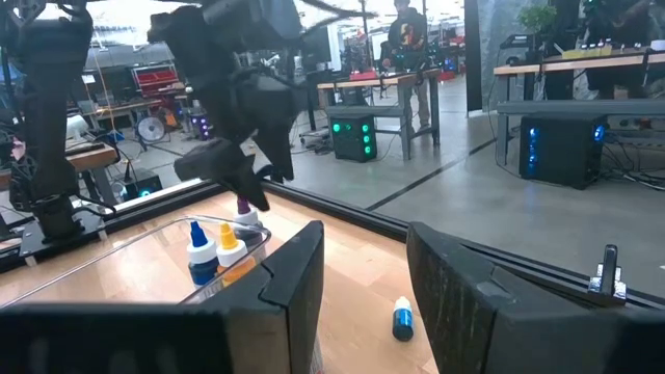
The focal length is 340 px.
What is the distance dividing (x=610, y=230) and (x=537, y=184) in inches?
27.21

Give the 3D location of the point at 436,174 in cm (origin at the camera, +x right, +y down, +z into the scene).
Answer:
(93.4, -9.7, 295.4)

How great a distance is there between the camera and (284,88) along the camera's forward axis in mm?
334

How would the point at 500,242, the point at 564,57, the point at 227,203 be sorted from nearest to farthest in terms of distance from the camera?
the point at 227,203
the point at 500,242
the point at 564,57

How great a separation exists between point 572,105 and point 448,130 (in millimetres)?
1900

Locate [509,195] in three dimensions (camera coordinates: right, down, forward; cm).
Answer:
(126.3, 7.7, 235.6)

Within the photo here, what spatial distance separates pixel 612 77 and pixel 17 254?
123.17 inches

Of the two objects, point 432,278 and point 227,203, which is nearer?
point 432,278

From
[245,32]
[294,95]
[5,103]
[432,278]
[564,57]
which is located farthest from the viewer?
[564,57]

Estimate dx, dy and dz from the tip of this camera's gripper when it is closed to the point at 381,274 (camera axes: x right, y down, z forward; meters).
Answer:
(0.049, 0.088, 0.287)

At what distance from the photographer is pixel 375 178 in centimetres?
306.8

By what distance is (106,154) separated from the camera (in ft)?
5.70

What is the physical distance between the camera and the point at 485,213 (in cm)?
217.4

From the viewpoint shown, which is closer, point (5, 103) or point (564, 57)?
point (5, 103)

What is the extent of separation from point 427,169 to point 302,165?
1.45 m

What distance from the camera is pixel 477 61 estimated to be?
444.3 centimetres

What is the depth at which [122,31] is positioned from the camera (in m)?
4.33

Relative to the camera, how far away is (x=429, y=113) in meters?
3.58

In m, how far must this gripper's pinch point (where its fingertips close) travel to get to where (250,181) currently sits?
0.27

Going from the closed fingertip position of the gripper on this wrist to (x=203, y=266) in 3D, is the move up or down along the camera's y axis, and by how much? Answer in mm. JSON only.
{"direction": "down", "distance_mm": 60}

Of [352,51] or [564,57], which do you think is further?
[352,51]

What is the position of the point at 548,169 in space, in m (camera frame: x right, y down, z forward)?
(1.556, -0.108, 2.380)

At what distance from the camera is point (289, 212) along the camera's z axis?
2.009 ft

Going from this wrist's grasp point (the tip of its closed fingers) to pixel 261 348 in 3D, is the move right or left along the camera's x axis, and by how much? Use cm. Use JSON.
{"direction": "left", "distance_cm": 2.0}

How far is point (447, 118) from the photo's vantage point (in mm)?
4743

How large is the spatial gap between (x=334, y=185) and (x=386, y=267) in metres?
2.65

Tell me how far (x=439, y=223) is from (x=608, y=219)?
944 mm
